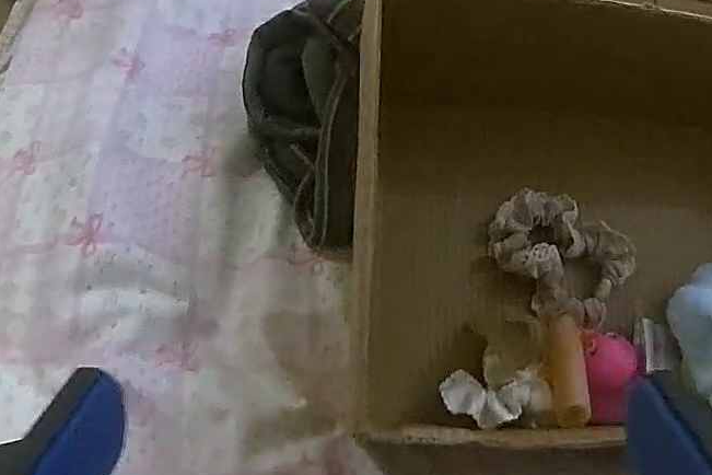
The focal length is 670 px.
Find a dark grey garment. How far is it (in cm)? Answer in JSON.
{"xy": [302, 108], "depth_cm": 38.1}
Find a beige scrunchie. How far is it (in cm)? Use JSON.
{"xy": [543, 245], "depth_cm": 31.9}
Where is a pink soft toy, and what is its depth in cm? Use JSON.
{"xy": [608, 362], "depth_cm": 28.1}
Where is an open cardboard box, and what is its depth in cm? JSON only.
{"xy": [635, 108], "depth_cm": 35.7}
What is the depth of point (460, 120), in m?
0.36
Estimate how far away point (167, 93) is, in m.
0.41
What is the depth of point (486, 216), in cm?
34.1
